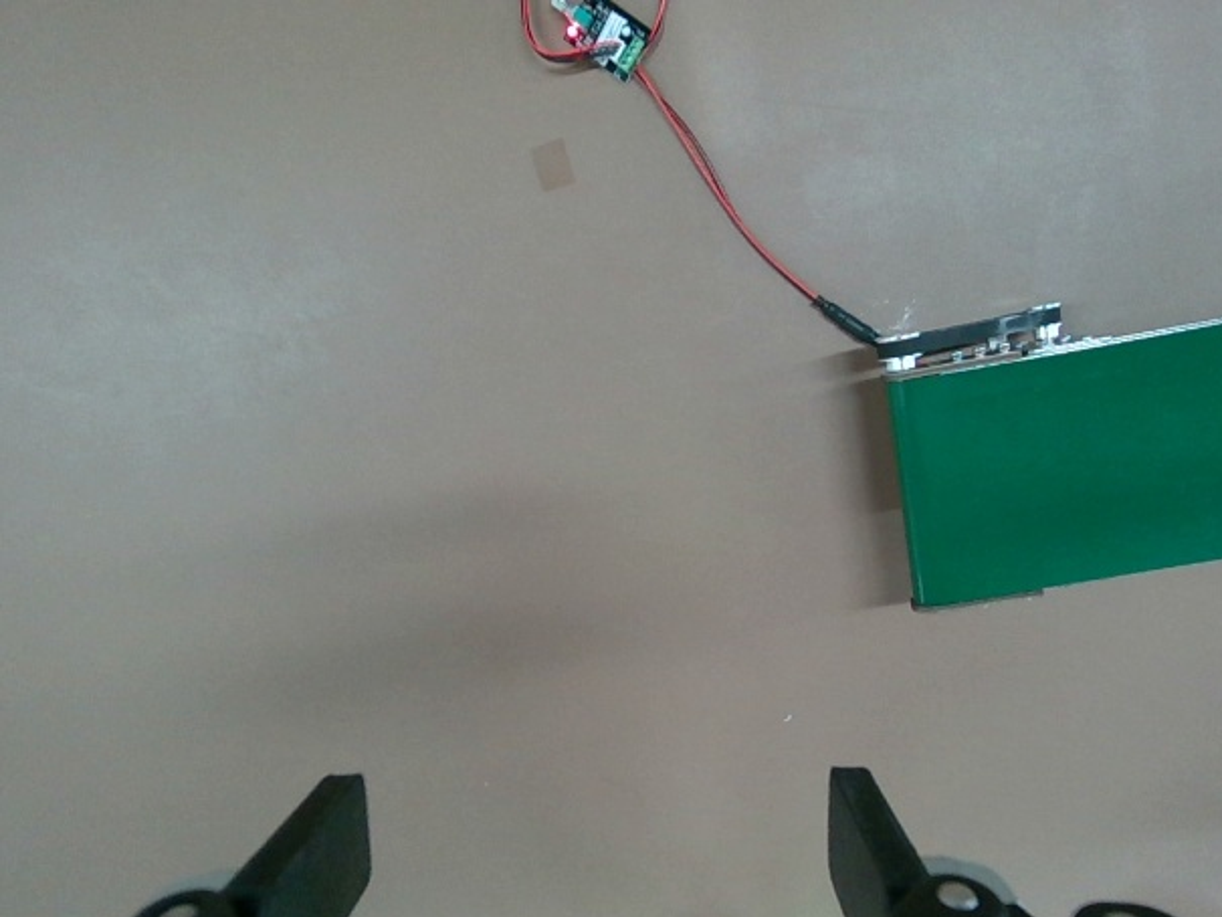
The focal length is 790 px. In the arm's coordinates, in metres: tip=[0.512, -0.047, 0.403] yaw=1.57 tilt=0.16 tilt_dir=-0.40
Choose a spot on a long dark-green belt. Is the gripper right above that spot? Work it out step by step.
Long dark-green belt: at (1099, 455)
Going straight down, the gripper lands at: (673, 448)
Gap right in the image: about 0.266 m
Gap up in the image: about 0.007 m
Image right, in the arm's axes = (cos(yaw), sin(yaw)) = (cos(1.57), sin(1.57)) = (0.001, 1.000)
Image up, in the arm's axes = (-sin(yaw), cos(yaw)) = (-1.000, 0.001)
Move = gap right * image right + gap up * image up = 0.266 * (0.001, 1.000) + 0.007 * (-1.000, 0.001) = (-0.007, 0.266) m
New position = tip + move = (0.512, -0.047) + (-0.007, 0.266) = (0.505, 0.219) m
Distance to move = sqrt((-0.007)^2 + 0.266^2) = 0.266 m
Lined up (within 0.02 m)? 0.266 >= 0.02, so no
